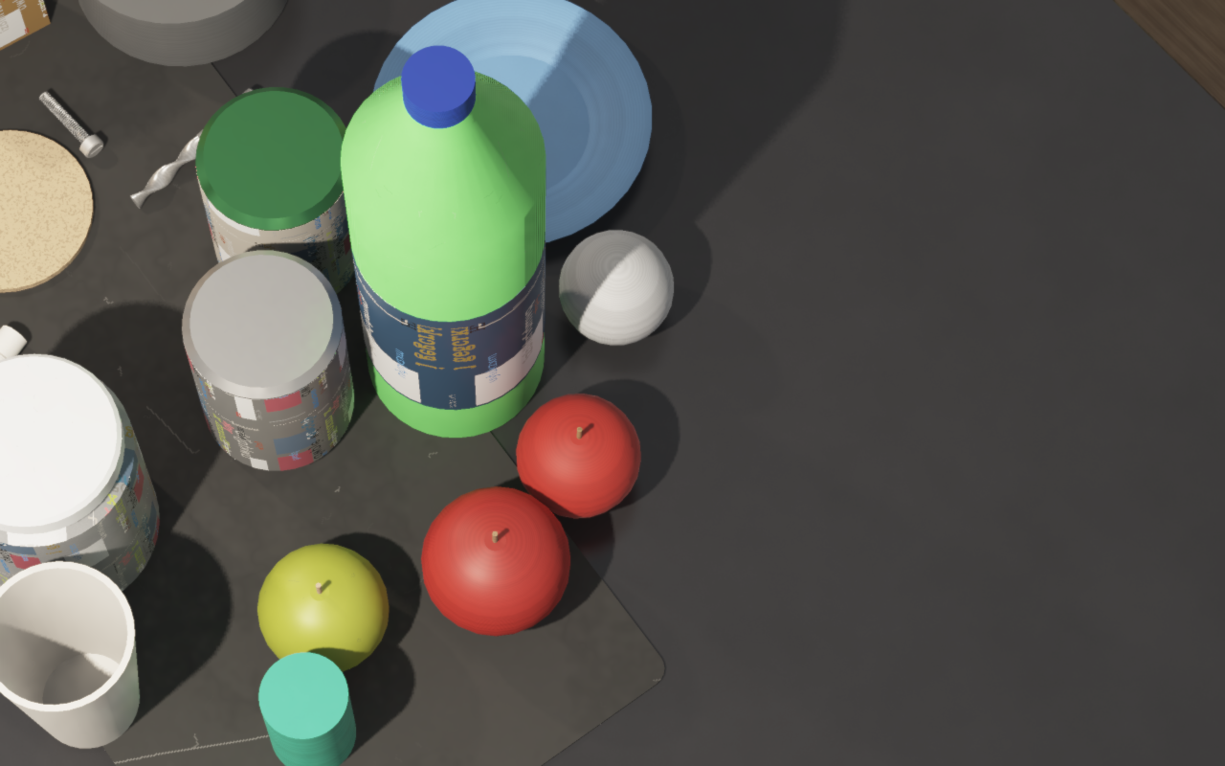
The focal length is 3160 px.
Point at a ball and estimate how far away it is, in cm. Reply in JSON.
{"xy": [616, 287], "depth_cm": 152.8}
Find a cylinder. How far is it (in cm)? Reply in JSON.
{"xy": [307, 710], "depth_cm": 143.5}
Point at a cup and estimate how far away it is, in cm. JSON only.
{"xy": [69, 652], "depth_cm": 150.2}
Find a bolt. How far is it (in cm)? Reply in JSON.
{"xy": [60, 113], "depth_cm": 160.3}
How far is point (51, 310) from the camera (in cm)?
157.4
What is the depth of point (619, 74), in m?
1.615
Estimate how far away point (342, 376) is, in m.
1.492
